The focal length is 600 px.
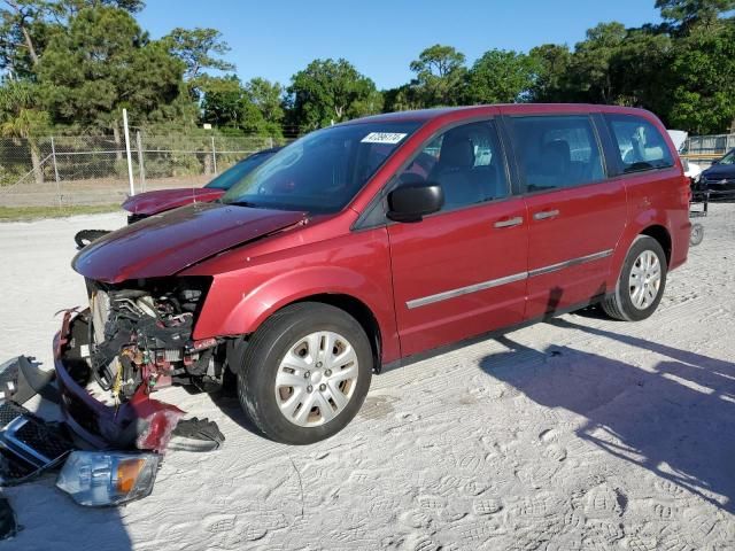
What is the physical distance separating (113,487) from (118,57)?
35.4 m

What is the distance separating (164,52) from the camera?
35375mm

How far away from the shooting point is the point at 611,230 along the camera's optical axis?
4.96 meters

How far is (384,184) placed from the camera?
12.1 feet

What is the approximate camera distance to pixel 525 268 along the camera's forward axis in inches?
172

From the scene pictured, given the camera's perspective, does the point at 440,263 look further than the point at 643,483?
Yes

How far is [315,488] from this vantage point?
120 inches

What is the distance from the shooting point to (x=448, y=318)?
4.01m

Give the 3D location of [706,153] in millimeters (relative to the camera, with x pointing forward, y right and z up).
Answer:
(28875, 16299, 5874)

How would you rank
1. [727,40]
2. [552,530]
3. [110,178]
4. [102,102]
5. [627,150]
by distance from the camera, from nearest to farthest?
[552,530]
[627,150]
[110,178]
[102,102]
[727,40]

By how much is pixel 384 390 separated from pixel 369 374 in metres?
0.63

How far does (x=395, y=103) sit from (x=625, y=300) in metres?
72.5

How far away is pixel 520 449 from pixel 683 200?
11.8 ft

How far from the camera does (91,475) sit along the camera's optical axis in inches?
116

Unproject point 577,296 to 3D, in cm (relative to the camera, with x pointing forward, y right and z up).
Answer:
(489, 170, -17)

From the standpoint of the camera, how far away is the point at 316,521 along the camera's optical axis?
9.16 ft

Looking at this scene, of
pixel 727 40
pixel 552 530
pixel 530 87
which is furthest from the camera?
pixel 530 87

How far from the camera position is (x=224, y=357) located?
11.2 ft

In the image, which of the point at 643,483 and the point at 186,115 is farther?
the point at 186,115

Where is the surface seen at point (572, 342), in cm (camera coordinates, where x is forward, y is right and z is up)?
(503, 172, -56)

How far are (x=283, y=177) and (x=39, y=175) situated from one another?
19340 mm

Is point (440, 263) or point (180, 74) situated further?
point (180, 74)

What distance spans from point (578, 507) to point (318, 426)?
1438 millimetres
